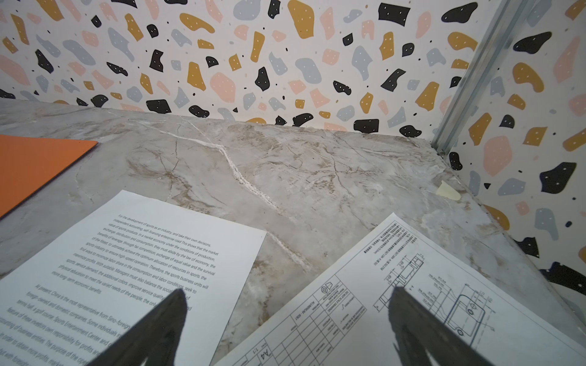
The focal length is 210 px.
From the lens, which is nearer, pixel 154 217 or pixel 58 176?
pixel 154 217

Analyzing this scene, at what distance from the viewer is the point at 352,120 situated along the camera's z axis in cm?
46.8

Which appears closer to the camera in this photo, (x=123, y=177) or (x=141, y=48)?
(x=123, y=177)

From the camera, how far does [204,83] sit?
45.9cm

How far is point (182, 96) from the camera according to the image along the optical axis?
481mm

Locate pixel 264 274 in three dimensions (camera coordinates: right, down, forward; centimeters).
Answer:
(-2.4, 8.6, 20.3)

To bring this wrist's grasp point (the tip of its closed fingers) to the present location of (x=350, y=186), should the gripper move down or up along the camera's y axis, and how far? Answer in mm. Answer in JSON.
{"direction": "up", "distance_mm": 43}

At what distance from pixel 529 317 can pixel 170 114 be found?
2.050ft

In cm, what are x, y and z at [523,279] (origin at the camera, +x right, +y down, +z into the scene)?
(24.4, 9.5, 21.3)

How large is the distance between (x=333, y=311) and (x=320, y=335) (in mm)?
22

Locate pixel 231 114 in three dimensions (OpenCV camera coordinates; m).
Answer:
(-0.138, -0.150, 0.492)

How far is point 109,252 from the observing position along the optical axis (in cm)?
20.9

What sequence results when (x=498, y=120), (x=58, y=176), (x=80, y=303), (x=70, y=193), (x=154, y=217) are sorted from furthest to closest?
(x=498, y=120), (x=58, y=176), (x=70, y=193), (x=154, y=217), (x=80, y=303)

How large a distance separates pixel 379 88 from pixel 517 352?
0.41 meters

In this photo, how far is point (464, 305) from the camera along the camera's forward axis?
19.0cm

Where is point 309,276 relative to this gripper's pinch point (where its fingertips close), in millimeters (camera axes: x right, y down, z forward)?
(21, 38, 109)

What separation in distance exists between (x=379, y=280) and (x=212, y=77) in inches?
18.51

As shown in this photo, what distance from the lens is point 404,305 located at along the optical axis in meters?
0.08

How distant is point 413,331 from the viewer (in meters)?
0.08

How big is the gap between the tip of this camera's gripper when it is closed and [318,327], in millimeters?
103

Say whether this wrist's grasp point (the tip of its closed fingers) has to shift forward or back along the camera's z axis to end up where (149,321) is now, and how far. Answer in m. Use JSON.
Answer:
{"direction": "back", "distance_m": 0.022}

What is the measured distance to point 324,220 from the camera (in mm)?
258

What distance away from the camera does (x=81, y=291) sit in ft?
0.59

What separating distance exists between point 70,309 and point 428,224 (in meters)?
0.37

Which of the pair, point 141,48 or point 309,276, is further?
point 141,48

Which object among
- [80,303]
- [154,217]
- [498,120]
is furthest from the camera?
[498,120]

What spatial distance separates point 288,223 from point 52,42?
0.63 m
